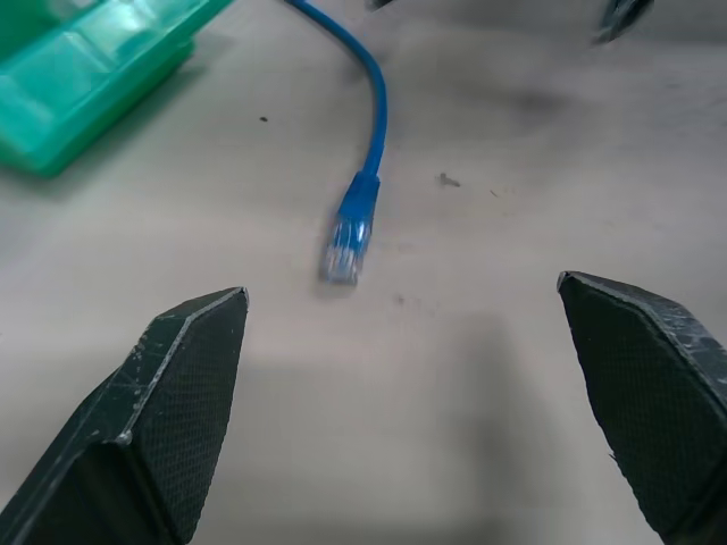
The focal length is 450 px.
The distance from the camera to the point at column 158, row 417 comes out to 6.1 centimeters.
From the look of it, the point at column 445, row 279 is 13.2 centimeters from the camera.
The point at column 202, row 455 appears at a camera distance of 7.4 centimeters.
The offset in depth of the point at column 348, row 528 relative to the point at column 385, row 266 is -4.3 centimeters.
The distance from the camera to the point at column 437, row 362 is 11.8 centimeters.
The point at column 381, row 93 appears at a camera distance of 17.9 centimeters.
